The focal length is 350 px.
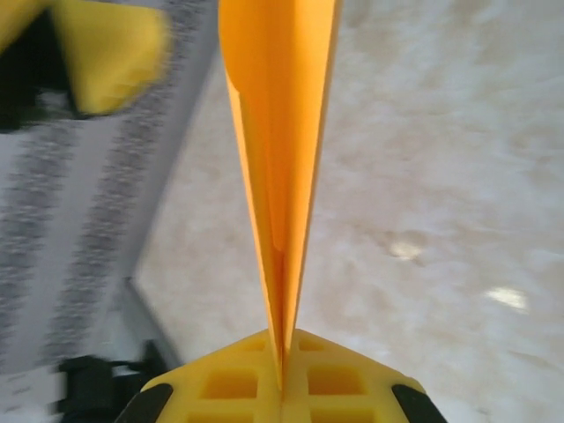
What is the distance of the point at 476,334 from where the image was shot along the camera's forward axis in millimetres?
234

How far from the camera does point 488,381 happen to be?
0.730 ft

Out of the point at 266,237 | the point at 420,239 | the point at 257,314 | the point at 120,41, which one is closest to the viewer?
the point at 266,237

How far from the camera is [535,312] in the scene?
0.21 m

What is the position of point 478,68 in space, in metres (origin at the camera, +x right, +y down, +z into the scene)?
(0.158, -0.119, 0.278)

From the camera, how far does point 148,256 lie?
0.64m

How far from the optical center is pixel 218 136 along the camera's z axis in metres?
0.56

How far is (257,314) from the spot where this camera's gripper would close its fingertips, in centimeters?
31.2

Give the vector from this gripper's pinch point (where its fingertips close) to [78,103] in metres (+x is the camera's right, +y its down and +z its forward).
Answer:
(-0.100, -0.090, 0.074)

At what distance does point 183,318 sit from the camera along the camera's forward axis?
505 mm

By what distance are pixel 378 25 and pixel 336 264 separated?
258 mm

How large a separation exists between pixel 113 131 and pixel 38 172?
0.14 m

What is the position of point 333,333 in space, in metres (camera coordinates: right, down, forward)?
(0.047, 0.108, 0.315)

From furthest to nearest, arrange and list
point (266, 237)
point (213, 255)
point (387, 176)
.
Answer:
1. point (213, 255)
2. point (387, 176)
3. point (266, 237)

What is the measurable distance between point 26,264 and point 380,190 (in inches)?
24.60

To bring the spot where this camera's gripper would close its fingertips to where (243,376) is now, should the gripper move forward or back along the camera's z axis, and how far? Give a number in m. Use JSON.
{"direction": "back", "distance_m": 0.023}

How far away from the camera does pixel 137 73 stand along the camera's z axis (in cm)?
15.8

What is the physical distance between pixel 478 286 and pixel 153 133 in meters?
0.62

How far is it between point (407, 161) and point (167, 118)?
0.53 meters

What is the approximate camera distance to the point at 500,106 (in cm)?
25.8

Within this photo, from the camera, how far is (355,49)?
38.3cm

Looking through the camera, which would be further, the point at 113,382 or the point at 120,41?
the point at 113,382

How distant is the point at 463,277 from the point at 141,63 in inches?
9.59

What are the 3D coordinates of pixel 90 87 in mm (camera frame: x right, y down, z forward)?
(-91, -61, 163)

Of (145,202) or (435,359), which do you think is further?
(145,202)

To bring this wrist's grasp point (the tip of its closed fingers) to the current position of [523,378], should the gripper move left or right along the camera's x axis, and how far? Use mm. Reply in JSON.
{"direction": "right", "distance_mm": 147}

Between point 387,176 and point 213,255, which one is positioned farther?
point 213,255
